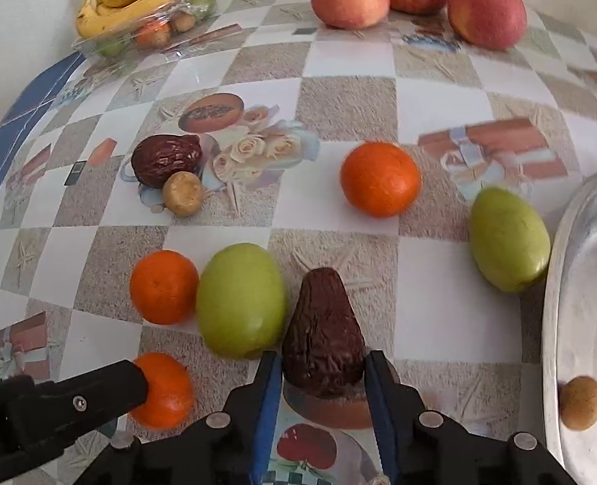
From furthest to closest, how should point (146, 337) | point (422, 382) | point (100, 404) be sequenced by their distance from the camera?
point (146, 337)
point (422, 382)
point (100, 404)

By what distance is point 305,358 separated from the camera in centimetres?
11.1

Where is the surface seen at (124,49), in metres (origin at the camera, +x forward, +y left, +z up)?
(0.320, 0.230, 0.259)

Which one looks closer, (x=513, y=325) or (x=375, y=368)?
(x=375, y=368)

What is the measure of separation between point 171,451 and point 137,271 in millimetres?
93

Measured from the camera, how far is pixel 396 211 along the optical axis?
5.65 inches

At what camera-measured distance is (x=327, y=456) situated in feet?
0.381

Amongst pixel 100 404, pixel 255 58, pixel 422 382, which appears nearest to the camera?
pixel 100 404

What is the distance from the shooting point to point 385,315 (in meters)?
0.140

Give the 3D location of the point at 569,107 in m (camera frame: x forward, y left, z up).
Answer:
(0.168, -0.208, 0.116)

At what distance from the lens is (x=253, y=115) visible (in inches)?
8.15

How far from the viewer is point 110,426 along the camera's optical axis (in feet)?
0.440

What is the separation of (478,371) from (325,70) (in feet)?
0.715

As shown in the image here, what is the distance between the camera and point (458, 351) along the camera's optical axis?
0.126m

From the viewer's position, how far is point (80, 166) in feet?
0.751

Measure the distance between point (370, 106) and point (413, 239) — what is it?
0.315 feet

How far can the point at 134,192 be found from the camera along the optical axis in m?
0.201

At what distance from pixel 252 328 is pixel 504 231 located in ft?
0.361

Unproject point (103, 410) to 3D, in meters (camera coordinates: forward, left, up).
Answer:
(0.076, 0.062, -0.050)

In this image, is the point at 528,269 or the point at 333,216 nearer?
the point at 528,269

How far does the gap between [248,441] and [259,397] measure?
0.018m

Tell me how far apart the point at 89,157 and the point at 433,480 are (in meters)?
0.307

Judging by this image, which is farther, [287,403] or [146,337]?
[146,337]
